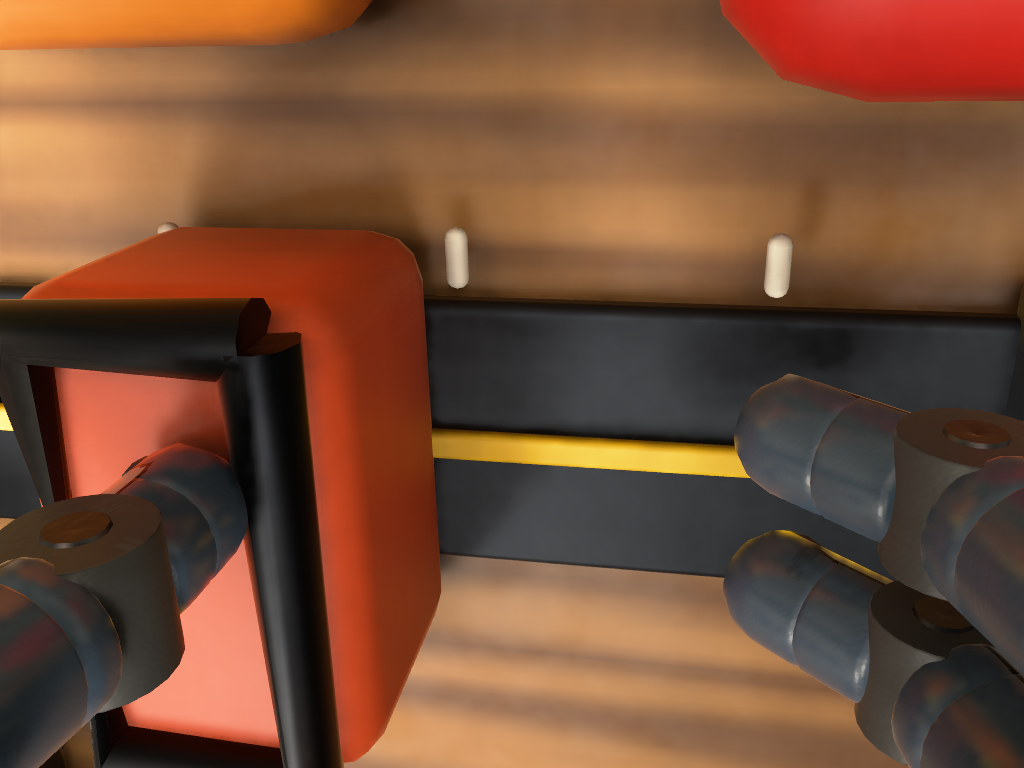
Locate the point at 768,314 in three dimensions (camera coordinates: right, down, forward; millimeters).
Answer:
(45, -12, 161)

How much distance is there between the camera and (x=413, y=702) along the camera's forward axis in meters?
0.217

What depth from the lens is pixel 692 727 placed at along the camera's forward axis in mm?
205

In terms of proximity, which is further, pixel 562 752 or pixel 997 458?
pixel 562 752

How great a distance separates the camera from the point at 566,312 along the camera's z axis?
0.167 metres

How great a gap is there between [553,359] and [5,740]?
0.109m

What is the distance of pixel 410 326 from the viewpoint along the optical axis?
0.158 metres

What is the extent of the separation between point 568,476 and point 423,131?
7.0 centimetres

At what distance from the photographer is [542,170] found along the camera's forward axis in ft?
0.539

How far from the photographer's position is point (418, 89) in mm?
163

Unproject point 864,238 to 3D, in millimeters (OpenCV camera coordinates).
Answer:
(61, -25, 158)

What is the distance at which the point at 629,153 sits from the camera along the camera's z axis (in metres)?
0.160

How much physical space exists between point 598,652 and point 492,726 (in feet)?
0.113

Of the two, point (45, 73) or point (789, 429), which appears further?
point (45, 73)

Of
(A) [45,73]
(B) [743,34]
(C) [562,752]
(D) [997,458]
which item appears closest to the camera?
(D) [997,458]

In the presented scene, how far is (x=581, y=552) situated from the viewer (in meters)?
0.186

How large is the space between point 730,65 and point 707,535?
0.284 feet

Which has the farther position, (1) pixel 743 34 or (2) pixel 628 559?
(2) pixel 628 559

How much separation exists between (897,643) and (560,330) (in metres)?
0.083

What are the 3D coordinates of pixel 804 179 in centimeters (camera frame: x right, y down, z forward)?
(5.0, -3.5, 15.7)

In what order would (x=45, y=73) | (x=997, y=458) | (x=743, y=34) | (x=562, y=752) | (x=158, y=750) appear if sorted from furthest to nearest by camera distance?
(x=562, y=752), (x=45, y=73), (x=158, y=750), (x=743, y=34), (x=997, y=458)

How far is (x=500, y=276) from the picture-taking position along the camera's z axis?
173 mm

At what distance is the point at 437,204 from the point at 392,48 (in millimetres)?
28
